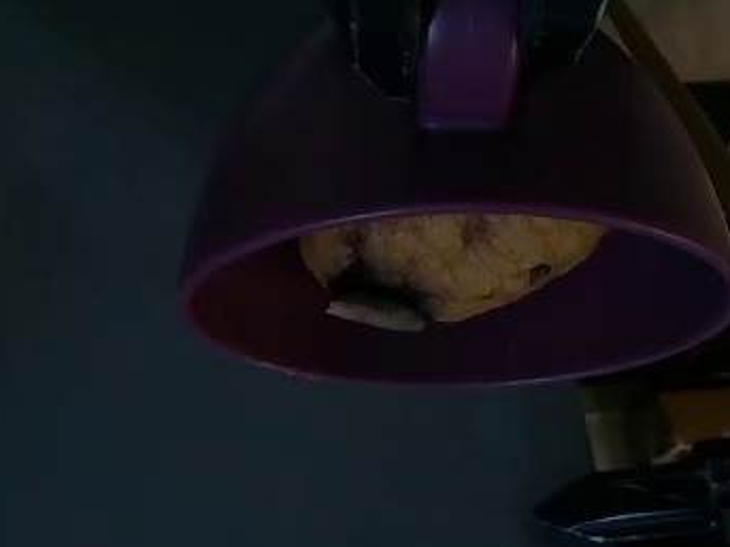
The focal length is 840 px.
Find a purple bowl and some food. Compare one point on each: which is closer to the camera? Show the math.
Purple bowl: pixel (590, 147), depth: about 9.6 cm
Food: pixel (396, 273), depth: about 15.7 cm
Comparison: 9.6 < 15.7
Answer: purple bowl
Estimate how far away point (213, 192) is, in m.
0.120
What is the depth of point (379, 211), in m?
0.091
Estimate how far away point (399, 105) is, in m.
0.098
